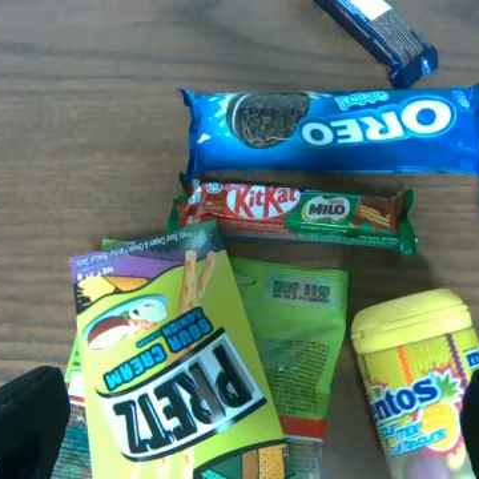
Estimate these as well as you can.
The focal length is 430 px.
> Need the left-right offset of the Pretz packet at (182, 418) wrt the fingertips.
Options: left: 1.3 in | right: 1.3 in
left: 1.3 in
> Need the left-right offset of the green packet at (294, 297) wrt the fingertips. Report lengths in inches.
right: 0.7 in
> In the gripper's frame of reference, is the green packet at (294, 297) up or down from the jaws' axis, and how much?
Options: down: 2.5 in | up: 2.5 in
down: 2.5 in
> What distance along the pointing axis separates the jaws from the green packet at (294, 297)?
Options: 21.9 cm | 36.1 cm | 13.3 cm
13.3 cm
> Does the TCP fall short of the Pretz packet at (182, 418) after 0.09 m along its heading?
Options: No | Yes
No
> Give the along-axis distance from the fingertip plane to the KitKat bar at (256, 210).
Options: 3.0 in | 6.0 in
6.0 in
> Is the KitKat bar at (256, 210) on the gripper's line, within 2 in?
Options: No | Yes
Yes
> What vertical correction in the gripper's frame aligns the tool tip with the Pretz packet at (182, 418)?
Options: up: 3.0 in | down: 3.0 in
down: 3.0 in
